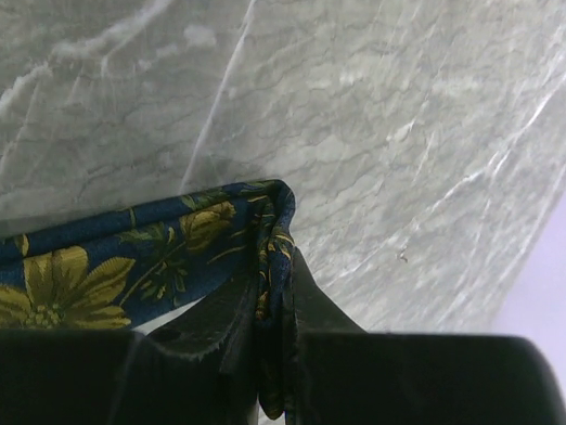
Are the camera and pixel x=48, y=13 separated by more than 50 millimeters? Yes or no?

yes

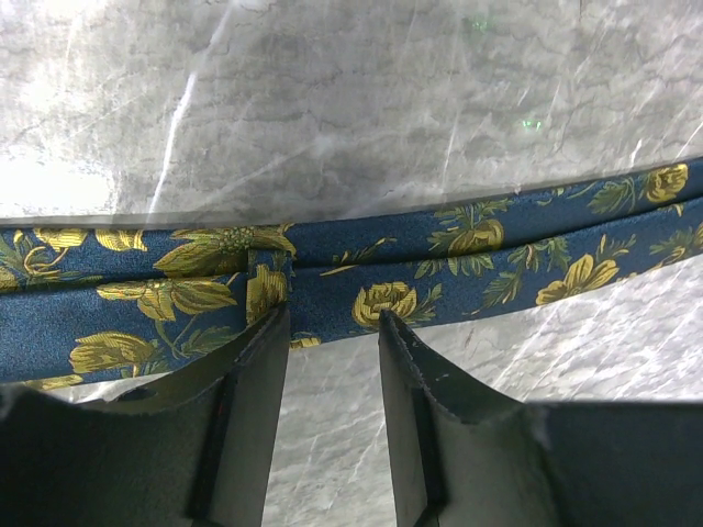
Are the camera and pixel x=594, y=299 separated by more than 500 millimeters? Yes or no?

no

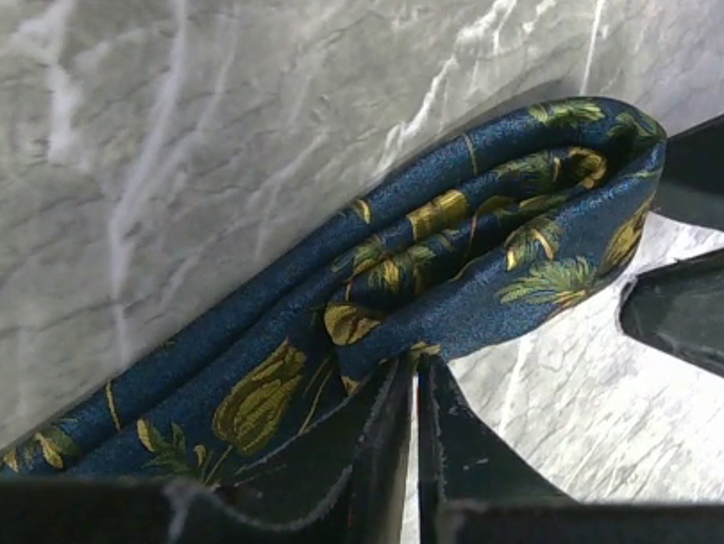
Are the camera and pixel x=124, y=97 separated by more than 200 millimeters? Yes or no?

no

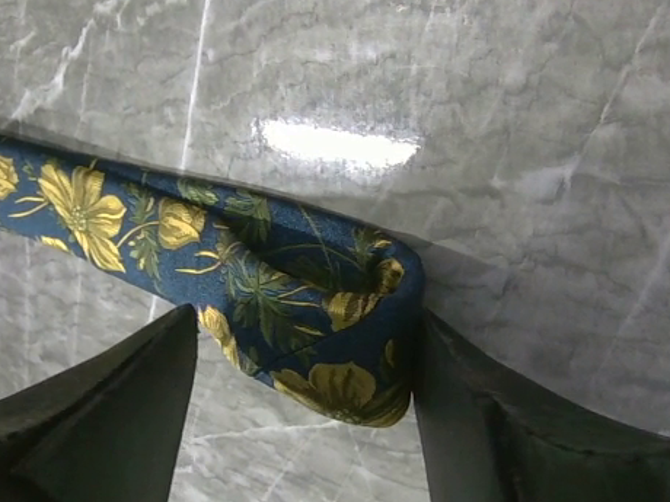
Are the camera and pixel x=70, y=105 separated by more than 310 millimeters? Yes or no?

no

